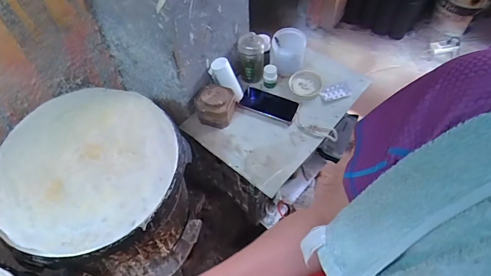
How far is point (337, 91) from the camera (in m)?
1.052
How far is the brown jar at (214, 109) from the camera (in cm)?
100.2
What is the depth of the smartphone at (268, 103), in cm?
105.4
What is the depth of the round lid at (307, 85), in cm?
107.1
